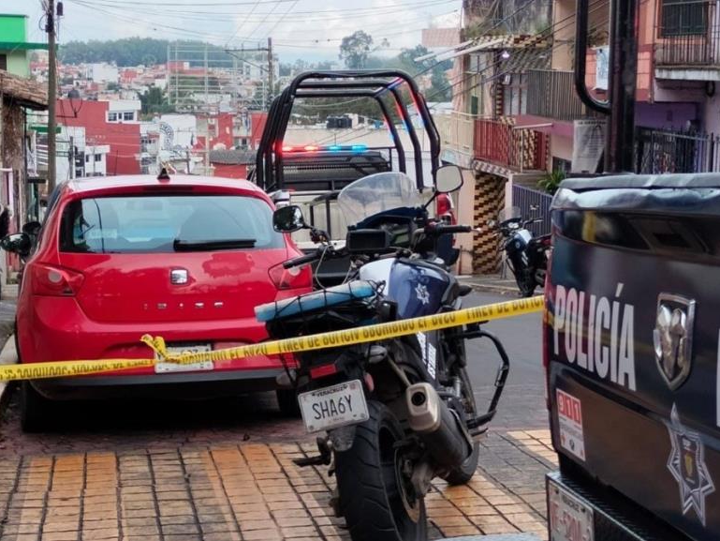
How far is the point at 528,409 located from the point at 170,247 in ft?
8.31

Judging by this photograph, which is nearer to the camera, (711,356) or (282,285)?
(711,356)

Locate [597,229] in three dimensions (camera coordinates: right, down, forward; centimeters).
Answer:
(60, -10, 329)

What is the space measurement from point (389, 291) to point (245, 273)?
2.29m

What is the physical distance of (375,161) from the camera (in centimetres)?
1628

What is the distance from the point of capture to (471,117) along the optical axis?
39904mm

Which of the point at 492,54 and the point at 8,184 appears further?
the point at 492,54

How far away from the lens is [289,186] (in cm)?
1563

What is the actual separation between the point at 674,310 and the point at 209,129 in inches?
2523

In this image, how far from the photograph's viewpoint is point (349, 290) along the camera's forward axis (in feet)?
16.8

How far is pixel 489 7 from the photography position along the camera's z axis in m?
40.0

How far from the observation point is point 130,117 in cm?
7700

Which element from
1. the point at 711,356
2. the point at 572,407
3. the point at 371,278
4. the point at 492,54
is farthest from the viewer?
the point at 492,54

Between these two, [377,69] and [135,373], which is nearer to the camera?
[135,373]

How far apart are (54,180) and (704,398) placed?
35686 mm

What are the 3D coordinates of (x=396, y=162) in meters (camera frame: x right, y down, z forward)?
(0.48, -1.40, 16.99)

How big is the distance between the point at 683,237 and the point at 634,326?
12.3 inches

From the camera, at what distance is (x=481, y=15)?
40.9 meters

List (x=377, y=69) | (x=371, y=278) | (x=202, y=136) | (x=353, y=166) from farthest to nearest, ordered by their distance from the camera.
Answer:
(x=202, y=136) → (x=353, y=166) → (x=377, y=69) → (x=371, y=278)

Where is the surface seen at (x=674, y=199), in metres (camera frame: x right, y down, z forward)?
(0.69, -0.16, 2.84)

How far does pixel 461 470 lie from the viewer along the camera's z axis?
610 centimetres

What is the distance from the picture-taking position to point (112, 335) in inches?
289

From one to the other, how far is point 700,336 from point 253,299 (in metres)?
5.06
